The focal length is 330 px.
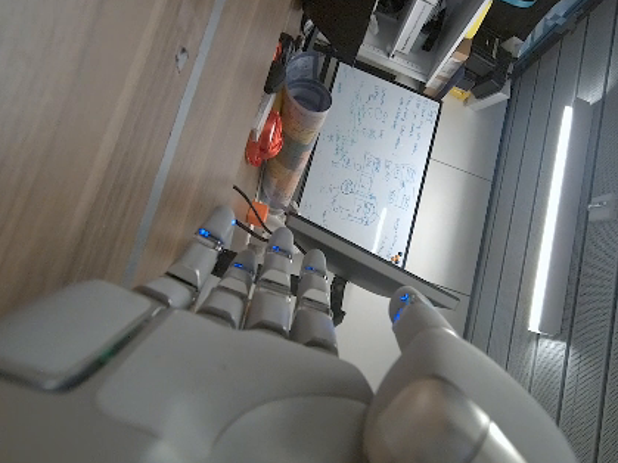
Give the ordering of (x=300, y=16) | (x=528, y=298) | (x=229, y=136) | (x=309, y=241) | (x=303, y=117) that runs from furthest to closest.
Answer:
(x=528, y=298)
(x=300, y=16)
(x=303, y=117)
(x=309, y=241)
(x=229, y=136)

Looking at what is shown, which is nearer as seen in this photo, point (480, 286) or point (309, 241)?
point (309, 241)

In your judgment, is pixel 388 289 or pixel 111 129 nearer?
pixel 111 129

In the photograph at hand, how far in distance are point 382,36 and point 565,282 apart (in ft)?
6.16

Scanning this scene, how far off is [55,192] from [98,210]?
0.04 metres

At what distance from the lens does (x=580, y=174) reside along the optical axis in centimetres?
167.4

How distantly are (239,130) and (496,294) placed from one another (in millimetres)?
2171

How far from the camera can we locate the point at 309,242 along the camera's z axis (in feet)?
2.09

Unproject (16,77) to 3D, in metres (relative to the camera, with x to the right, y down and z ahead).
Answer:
(-0.107, -0.052, 0.132)

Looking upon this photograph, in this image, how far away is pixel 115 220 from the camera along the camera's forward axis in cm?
22.5

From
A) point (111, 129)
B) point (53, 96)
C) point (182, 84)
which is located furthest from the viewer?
point (182, 84)

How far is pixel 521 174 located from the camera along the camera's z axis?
7.209 feet

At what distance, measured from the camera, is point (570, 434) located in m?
1.34

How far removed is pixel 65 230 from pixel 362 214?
1984mm

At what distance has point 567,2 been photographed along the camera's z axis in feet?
6.71

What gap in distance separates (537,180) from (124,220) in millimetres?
2415

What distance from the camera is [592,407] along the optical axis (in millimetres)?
1281

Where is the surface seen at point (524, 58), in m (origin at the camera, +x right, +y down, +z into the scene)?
(1.661, -1.227, 2.473)

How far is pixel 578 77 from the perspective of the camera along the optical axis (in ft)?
6.30

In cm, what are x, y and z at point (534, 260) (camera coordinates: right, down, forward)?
(135.0, 15.9, 185.3)

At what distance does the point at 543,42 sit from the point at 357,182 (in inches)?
65.68

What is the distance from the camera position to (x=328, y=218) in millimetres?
2078

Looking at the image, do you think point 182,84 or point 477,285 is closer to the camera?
point 182,84
